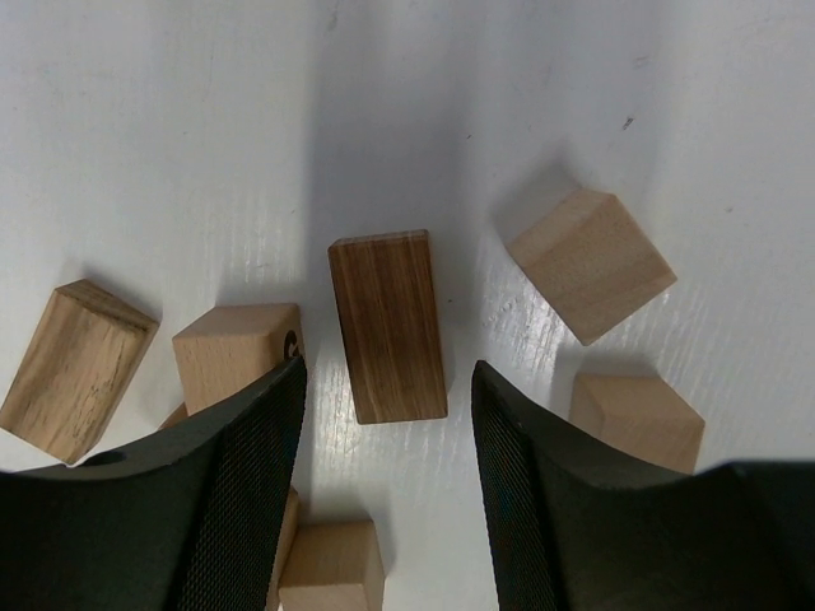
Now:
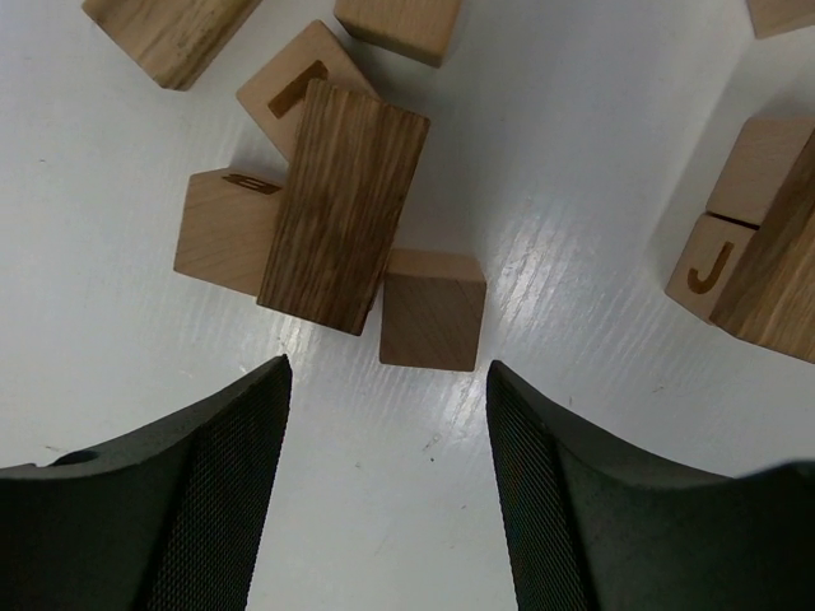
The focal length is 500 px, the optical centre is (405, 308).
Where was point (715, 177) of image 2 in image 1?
hidden
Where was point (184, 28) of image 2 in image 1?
[74, 423]
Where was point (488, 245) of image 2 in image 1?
[378, 510]
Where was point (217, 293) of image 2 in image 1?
hidden
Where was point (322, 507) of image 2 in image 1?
out of view
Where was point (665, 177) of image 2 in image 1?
hidden
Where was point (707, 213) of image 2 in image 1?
hidden
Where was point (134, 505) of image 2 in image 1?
on the gripper
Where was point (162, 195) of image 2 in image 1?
hidden
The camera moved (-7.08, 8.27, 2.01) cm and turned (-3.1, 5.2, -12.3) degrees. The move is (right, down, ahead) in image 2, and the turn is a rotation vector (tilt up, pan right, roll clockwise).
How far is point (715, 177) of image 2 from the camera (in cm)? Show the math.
Same point in image 1: hidden, so can't triangulate
Estimated depth ≈ 16.1 cm
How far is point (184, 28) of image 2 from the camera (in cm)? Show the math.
Same point in image 1: (74, 423)
Lens distortion: small
Corrected for the turn = (74, 423) rotated by (3.1, -5.2, 12.3) degrees = (-8, 320)
Disparity in y = 320 - 28 = 292 px
Pixels from centre = 320 - 308 = 12 px
Depth = (focal length × move down - pixels from centre × move ahead) / disparity = (500 × 8.27 - 12 × 2.01) / 292 = (4135 - 24.12) / 292 = 4110.88 / 292 = 14.1 cm
